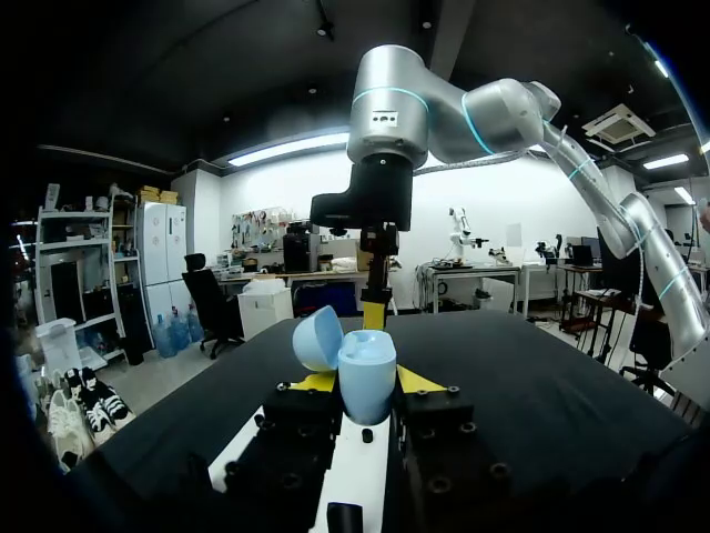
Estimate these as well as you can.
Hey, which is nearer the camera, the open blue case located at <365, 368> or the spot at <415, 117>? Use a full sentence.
When the open blue case located at <365, 368> and the spot at <415, 117> are compared by distance to the camera, the closer is the open blue case located at <365, 368>.
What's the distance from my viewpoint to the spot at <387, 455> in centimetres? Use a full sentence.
From where the picture was taken, the spot at <387, 455> is about 17.0 cm away.
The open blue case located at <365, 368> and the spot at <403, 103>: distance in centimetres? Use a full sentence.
From the open blue case located at <365, 368> to the spot at <403, 103> it is 25.5 cm.
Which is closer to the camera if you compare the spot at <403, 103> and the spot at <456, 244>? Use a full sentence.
When the spot at <403, 103> and the spot at <456, 244> are compared by distance to the camera, the closer is the spot at <403, 103>.
